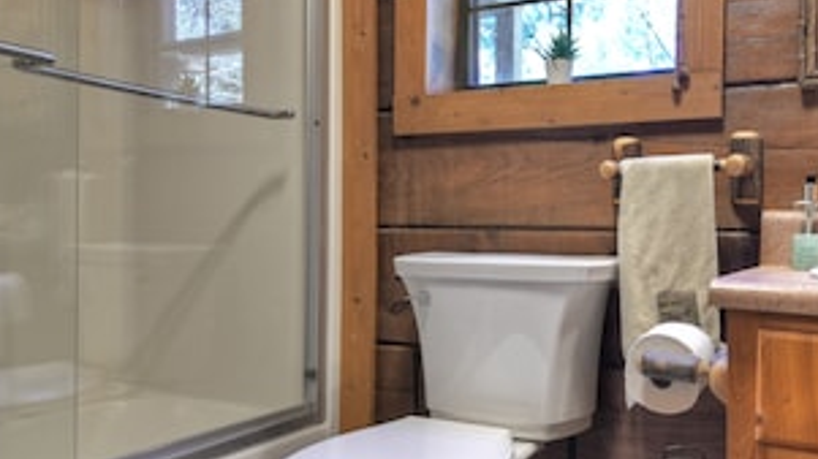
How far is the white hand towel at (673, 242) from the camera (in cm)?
136.8
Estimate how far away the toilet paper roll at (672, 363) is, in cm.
117.8
